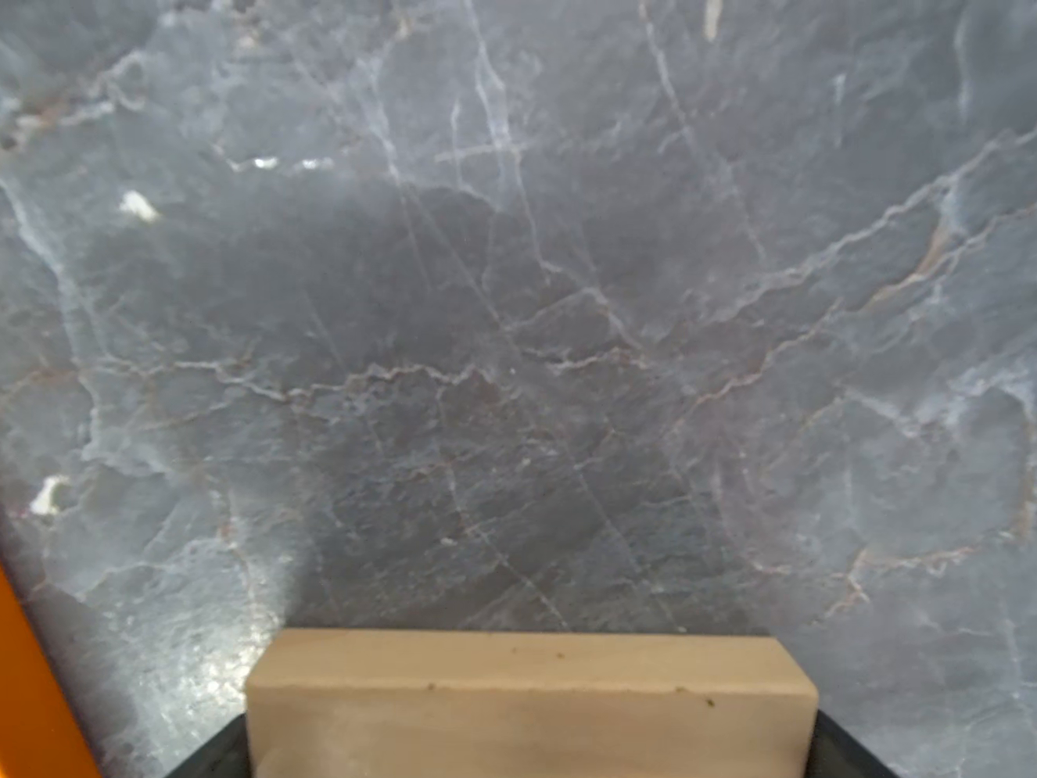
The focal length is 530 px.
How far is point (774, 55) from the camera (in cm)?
7.7
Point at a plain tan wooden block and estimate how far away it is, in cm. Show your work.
Position in the image: (418, 737)
Opposite edges: (249, 736), (809, 738)
Size in pixels = sqrt((809 - 249)^2 + (738 - 736)^2) = 560 px
Actual size: about 8.8 cm
Distance from the camera = focal length * actual size / size in pixels = 530 * 8.8 / 560 = 8.3 cm
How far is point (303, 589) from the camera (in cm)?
9.4
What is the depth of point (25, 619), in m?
0.09
